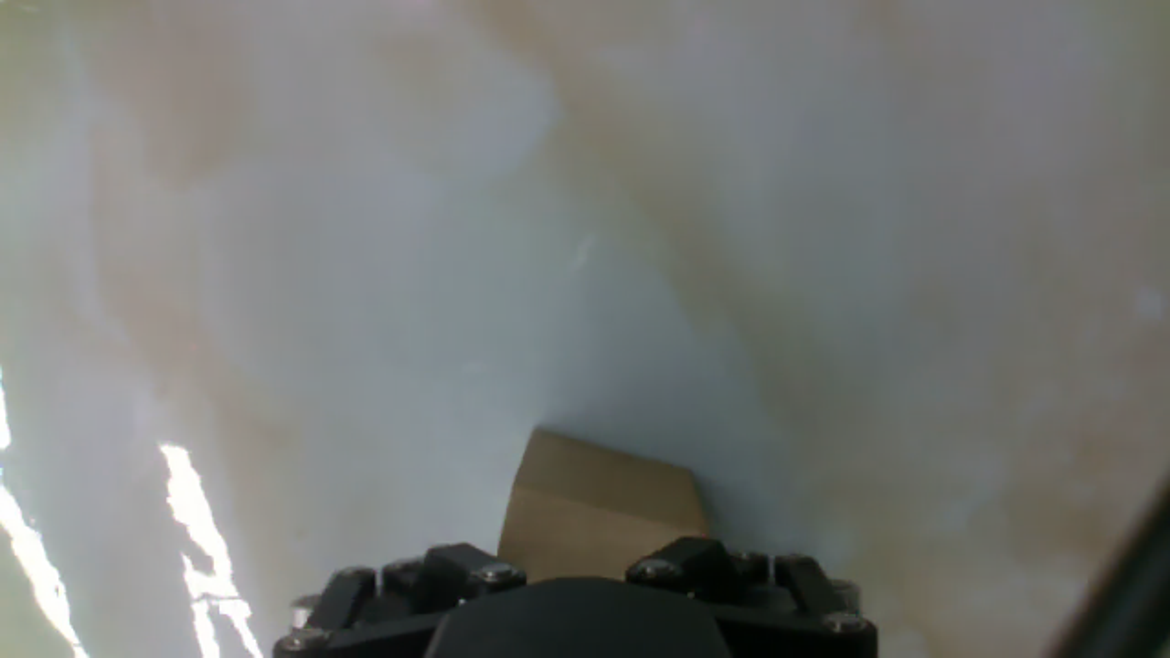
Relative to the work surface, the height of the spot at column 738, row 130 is 0 mm.
